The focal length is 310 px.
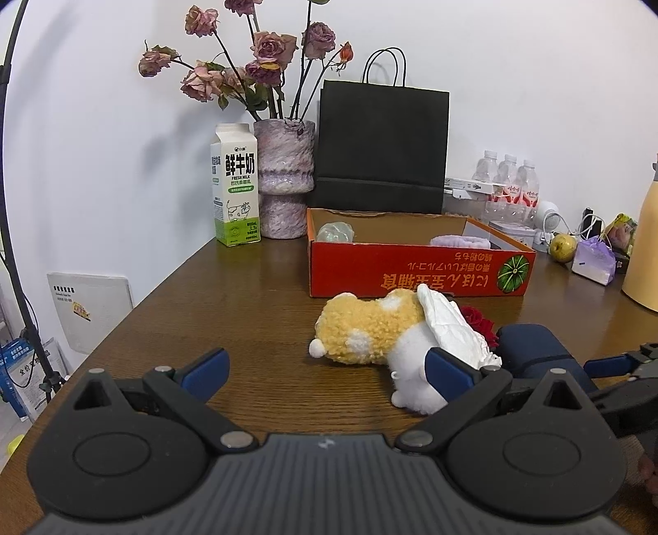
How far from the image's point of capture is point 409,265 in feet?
1.196

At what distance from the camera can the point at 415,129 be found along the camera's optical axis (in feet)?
1.747

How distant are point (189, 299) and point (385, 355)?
25.6 cm

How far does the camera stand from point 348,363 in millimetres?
251

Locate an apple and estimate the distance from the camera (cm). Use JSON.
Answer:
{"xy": [564, 246], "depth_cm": 54.6}

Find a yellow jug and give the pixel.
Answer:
(644, 246)

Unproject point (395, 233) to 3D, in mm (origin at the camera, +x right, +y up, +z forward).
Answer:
(133, 79, 585)

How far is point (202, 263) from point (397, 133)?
431 mm

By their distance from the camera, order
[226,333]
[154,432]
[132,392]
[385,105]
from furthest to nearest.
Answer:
[385,105]
[226,333]
[132,392]
[154,432]

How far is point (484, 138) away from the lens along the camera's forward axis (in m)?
0.633

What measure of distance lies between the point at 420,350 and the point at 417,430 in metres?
0.149

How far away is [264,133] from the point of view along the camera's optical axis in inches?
20.99

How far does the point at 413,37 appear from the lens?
0.545 m

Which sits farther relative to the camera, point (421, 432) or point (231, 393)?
point (231, 393)

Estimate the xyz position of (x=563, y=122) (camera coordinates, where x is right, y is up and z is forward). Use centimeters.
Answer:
(66.2, 42.5, 58.9)

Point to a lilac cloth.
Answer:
(460, 242)

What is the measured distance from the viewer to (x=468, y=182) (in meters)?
0.561

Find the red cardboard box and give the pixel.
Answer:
(411, 280)

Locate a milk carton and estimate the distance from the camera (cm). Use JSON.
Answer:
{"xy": [236, 185], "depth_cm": 53.3}

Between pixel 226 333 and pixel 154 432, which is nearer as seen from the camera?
pixel 154 432

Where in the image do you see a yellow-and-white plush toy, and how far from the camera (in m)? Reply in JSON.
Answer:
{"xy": [370, 333], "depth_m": 0.236}

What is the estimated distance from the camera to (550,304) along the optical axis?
37.6cm

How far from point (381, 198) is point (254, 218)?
0.250 meters
